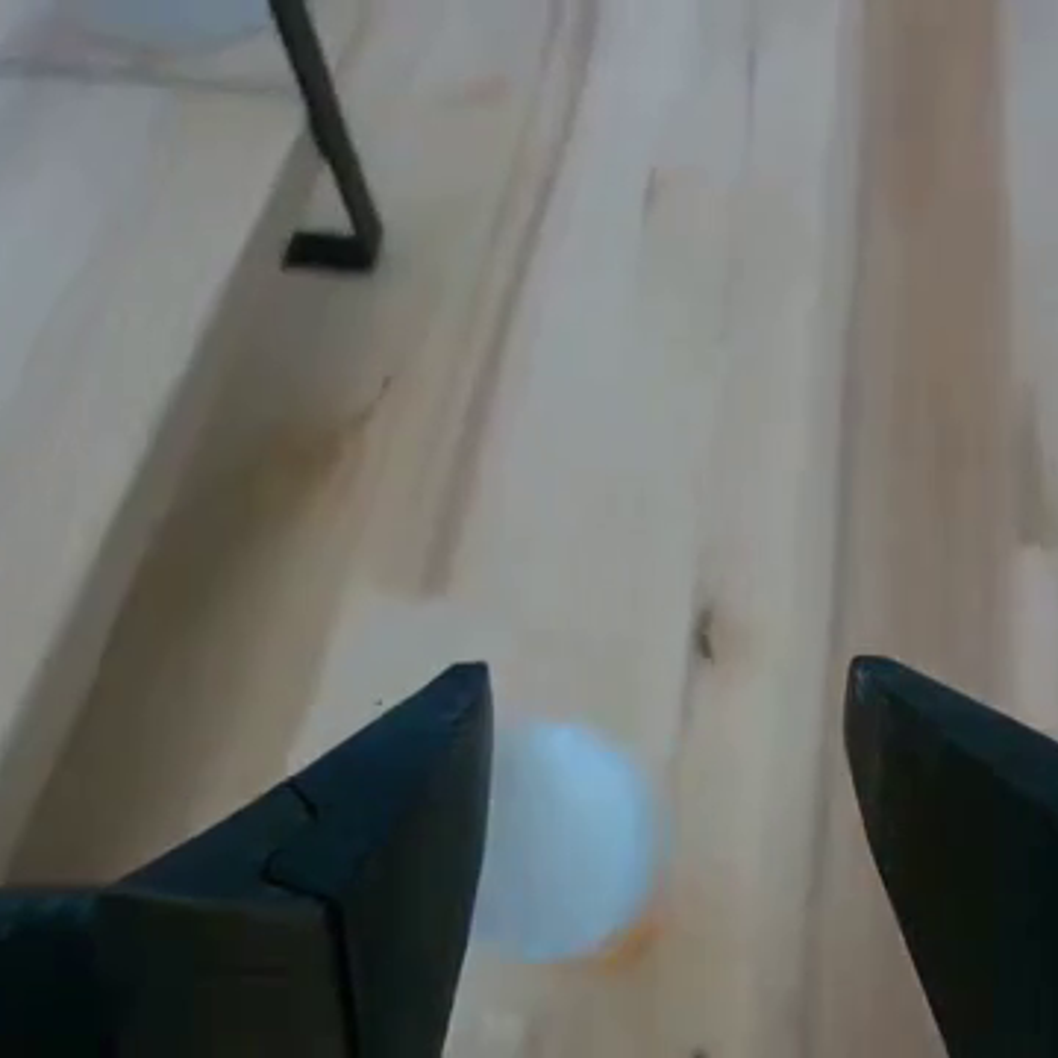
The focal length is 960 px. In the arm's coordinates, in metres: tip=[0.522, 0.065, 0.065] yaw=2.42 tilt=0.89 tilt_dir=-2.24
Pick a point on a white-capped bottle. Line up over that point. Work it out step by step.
White-capped bottle: at (568, 839)
Going straight down, the gripper lands at: (662, 844)
Offset right in the image ≈ -0.017 m
Offset up in the image ≈ 0.001 m
Image right, in the arm's axes = (cos(yaw), sin(yaw)) = (cos(2.42), sin(2.42)) = (-0.751, 0.661)
Image up, in the arm's axes = (-sin(yaw), cos(yaw)) = (-0.661, -0.751)
Move = offset right × image right + offset up × image up = -0.017 × (-0.751, 0.661) + 0.001 × (-0.661, -0.751) = (0.012, -0.012) m
Goal = tip + move = (0.522, 0.065) + (0.012, -0.012) = (0.534, 0.053) m
Length of the move = √(0.012² + (-0.012)²) = 0.017 m
Already lined up (within 0.02 m)? 0.017 < 0.02, so yes
